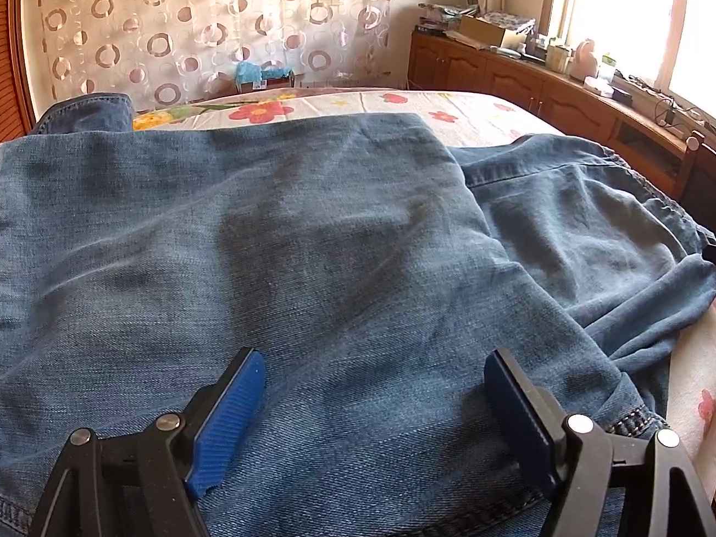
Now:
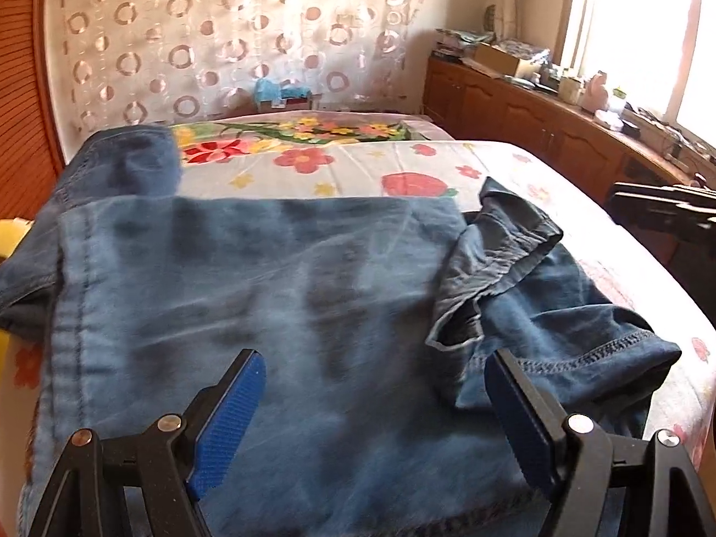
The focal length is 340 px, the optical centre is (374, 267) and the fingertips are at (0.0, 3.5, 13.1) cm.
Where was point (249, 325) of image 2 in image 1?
[145, 264]
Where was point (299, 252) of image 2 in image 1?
[219, 182]
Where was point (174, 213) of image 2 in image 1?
[87, 149]
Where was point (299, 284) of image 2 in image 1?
[211, 222]
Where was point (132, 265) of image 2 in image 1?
[42, 208]
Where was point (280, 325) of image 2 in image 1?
[183, 265]
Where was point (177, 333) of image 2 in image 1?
[73, 278]
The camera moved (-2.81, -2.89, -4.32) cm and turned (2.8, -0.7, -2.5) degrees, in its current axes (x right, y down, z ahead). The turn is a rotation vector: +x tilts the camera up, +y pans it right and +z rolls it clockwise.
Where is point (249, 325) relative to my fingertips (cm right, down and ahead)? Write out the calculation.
Match in image 1: (145, 264)
Lens distortion: too large to triangulate
Depth ≈ 15.9 cm
Right of the camera ≈ -6.2 cm
Down from the camera ≈ 2.8 cm
Offset = (right, down, depth) − fingertips = (-6.2, 2.8, 15.9) − (0.0, 3.5, 13.1) = (-6.2, -0.7, 2.8) cm
If I closed now, would that point be between the fingertips? no
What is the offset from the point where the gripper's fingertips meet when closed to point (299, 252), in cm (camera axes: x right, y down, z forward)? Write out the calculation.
Match in image 1: (219, 182)
Lens distortion: too large to triangulate
Depth ≈ 19.5 cm
Right of the camera = (x − centre x) × depth ÷ focal length = (299 − 374) × 19.5 ÷ 340 = -4.3 cm
Down from the camera = (y − centre y) × depth ÷ focal length = (252 − 267) × 19.5 ÷ 340 = -0.9 cm
Offset = (right, down, depth) − fingertips = (-4.3, -0.9, 19.5) − (0.0, 3.5, 13.1) = (-4.3, -4.4, 6.4) cm
If I closed now, would that point be between the fingertips? no
